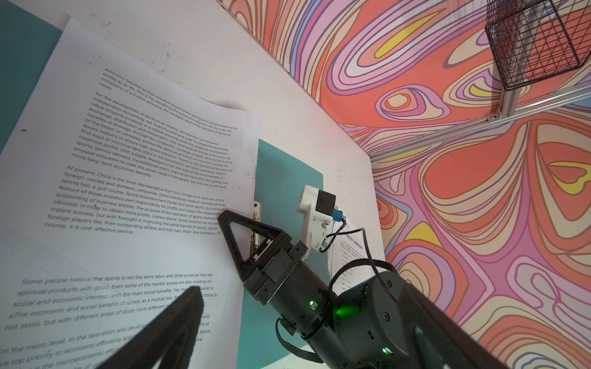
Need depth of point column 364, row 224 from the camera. 66.8 cm.
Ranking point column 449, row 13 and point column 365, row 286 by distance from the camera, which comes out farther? Point column 449, row 13.
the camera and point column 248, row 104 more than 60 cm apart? No.
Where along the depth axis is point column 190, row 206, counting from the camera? 24.5 cm.
